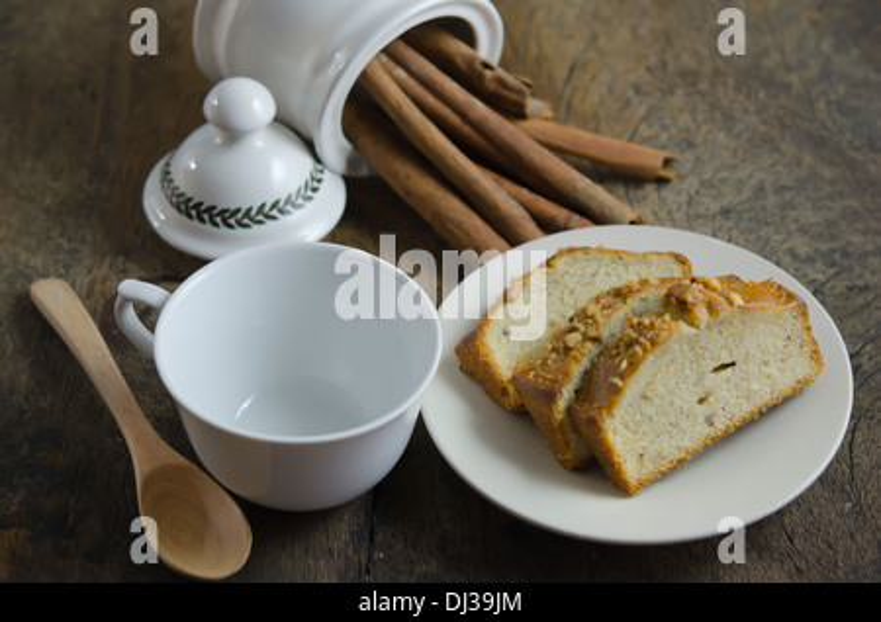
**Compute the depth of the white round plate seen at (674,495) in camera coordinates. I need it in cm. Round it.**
54cm

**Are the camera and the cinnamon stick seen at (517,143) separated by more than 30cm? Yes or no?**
yes

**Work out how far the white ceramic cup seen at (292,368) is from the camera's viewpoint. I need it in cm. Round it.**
60cm

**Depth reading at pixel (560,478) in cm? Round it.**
55cm

